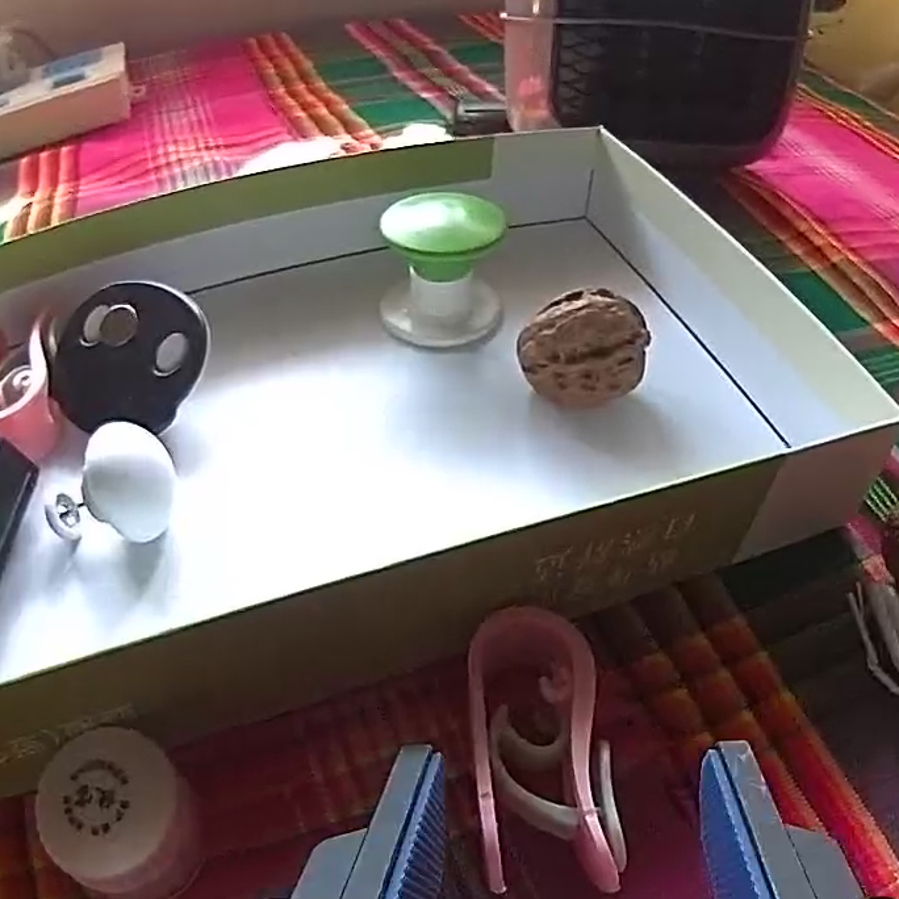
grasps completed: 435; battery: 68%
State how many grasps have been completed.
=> 435 grasps
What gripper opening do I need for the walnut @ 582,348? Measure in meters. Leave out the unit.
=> 0.032
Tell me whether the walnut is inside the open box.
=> Yes, the walnut is inside the open box.
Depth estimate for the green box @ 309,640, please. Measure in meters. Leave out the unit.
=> 0.123
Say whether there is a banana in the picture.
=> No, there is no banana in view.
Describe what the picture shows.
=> A shallow open box holding a walnut, a green-topped knob-like object and a few other small items sits on a colourful striped cloth, with a pink clip and a round-lidded container in front of it.
